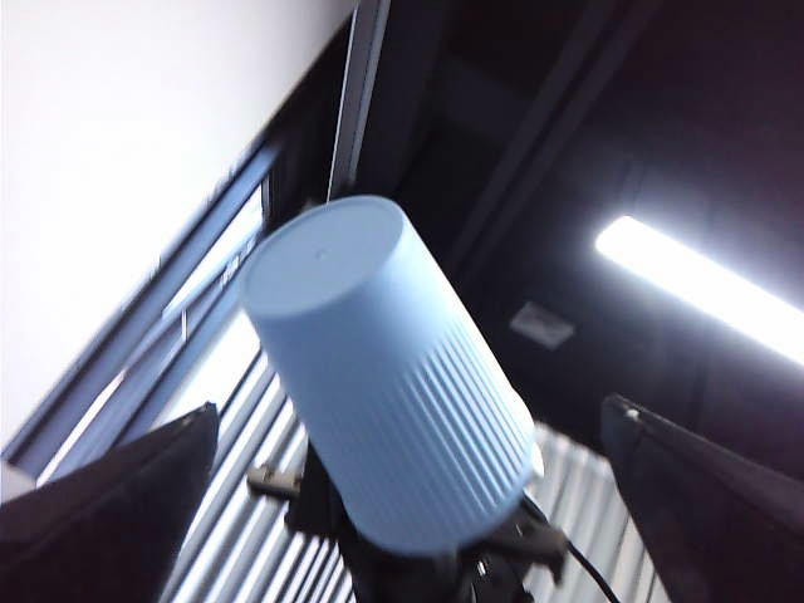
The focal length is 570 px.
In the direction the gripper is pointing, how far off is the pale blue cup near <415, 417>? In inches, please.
about 2.1 in
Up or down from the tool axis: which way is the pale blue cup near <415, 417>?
down
